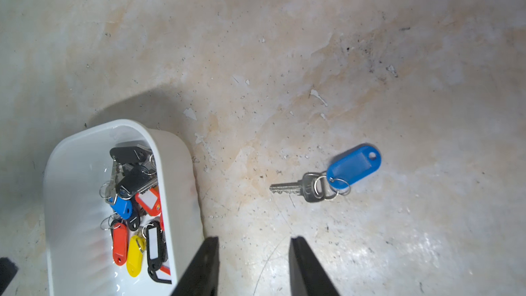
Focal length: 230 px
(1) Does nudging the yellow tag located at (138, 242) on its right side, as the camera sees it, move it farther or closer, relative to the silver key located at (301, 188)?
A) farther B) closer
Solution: A
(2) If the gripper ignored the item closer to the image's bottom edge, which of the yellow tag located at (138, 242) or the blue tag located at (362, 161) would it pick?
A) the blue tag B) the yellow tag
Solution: A
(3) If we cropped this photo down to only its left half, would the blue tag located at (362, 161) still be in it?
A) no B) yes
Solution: A
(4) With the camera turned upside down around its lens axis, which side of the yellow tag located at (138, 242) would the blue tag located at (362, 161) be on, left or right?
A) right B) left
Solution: B
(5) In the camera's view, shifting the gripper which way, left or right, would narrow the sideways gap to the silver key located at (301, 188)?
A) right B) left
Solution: A
